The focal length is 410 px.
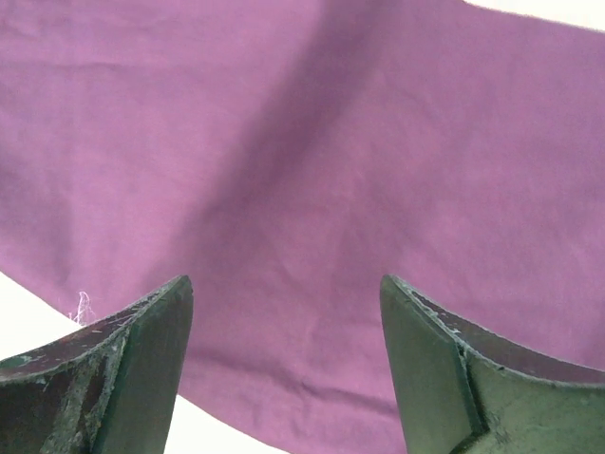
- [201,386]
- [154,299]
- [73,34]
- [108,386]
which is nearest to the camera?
[108,386]

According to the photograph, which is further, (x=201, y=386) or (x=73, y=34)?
(x=73, y=34)

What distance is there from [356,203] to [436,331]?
210mm

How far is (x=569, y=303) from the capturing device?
0.939 feet

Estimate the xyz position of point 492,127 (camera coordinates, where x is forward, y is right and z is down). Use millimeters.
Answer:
(298, 137, -72)

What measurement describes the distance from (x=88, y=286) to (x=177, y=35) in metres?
0.199

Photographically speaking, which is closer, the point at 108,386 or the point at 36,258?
the point at 108,386

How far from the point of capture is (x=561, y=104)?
0.295m

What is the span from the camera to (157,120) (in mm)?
304

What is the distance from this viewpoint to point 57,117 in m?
0.309

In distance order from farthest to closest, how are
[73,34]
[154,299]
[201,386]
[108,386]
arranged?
[73,34] → [201,386] → [154,299] → [108,386]

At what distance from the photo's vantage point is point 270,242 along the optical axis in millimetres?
303

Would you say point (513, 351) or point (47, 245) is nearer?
point (513, 351)

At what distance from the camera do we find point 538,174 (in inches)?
11.55

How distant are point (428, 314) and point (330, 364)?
0.670 feet

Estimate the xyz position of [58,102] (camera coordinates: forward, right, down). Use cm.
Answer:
(31.4, -18.9, -9.7)

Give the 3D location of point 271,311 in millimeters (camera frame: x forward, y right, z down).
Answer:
(300, -23, 61)

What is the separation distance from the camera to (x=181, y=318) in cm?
13.3

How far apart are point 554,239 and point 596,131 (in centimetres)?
8.3

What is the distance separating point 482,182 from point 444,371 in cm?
23.8

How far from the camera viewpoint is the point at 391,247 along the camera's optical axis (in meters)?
0.298

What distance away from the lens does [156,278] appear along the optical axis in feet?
0.873

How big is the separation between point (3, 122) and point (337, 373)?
1.038ft
